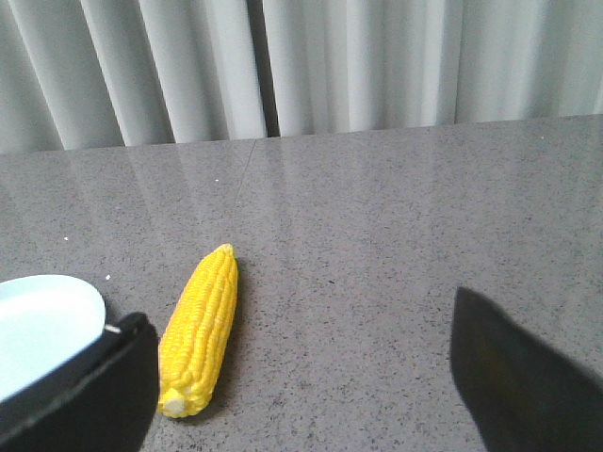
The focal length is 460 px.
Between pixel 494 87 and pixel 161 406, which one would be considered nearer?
pixel 161 406

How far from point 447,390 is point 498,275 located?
0.141 metres

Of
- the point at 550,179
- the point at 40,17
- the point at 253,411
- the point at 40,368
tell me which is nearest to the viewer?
the point at 253,411

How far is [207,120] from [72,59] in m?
0.219

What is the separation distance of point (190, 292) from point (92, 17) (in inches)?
19.45

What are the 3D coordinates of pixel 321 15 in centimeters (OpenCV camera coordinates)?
(3.3, -28.5, 66.7)

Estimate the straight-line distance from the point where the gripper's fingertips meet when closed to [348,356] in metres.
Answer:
0.265

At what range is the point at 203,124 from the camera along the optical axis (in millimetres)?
772

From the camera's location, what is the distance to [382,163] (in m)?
0.639

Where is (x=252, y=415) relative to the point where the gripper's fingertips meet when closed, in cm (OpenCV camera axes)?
(-3.5, 11.0, 21.4)

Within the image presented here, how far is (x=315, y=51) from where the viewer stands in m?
0.700

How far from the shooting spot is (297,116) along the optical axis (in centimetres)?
74.9

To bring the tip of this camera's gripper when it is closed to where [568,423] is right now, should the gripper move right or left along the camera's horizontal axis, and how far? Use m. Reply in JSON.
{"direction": "right", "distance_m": 0.037}

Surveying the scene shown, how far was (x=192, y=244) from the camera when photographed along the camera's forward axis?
1.697 ft

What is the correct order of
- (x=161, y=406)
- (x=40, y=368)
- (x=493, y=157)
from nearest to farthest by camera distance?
(x=161, y=406) < (x=40, y=368) < (x=493, y=157)

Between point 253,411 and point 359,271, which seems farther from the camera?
point 359,271

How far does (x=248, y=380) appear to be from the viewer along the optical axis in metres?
0.356

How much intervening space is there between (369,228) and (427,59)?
12.38 inches

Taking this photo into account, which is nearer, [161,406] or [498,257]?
[161,406]

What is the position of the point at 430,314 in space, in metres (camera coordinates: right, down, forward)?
(0.112, 0.085, 0.395)

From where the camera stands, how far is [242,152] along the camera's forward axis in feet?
2.344

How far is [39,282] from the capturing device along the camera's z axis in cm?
45.8

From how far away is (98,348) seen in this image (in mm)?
93

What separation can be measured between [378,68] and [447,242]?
1.095 feet

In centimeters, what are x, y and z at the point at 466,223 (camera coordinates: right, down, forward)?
(18.1, 0.9, 50.1)

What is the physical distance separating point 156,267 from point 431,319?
28.0cm

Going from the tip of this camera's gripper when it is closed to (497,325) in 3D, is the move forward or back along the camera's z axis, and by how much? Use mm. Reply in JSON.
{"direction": "back", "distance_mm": 18}
